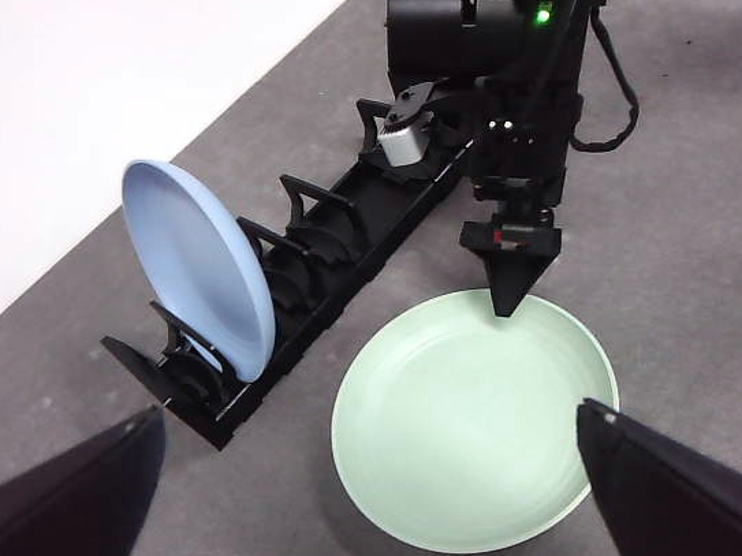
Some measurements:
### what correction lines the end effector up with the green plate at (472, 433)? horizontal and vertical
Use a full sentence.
The alignment correction needed for the green plate at (472, 433) in the gripper frame is 71 mm to the right and 174 mm down.

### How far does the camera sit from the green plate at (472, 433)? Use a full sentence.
In this image, the depth of the green plate at (472, 433) is roughly 442 mm.

